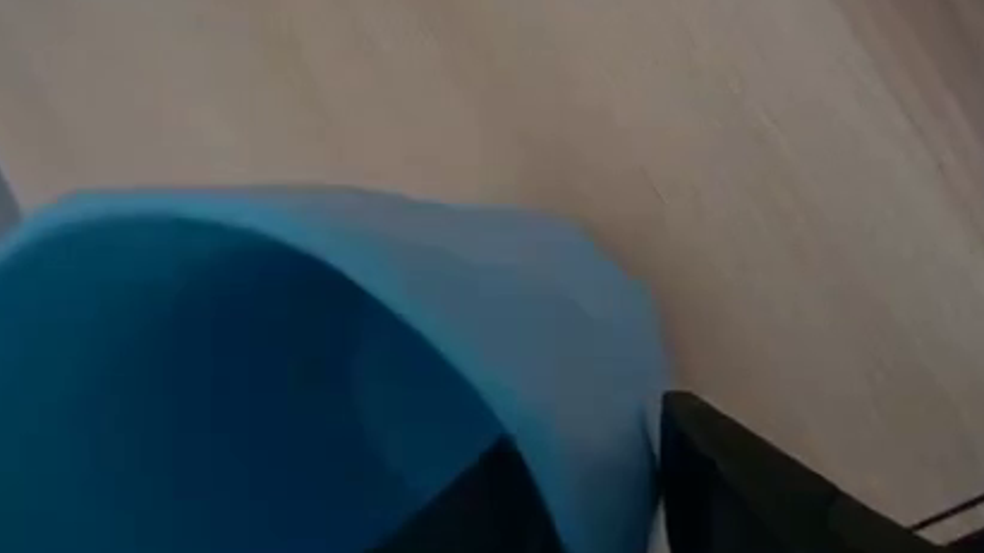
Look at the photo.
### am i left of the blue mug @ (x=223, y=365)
No.

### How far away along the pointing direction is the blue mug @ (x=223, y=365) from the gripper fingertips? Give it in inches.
Approximately 0.8 inches.

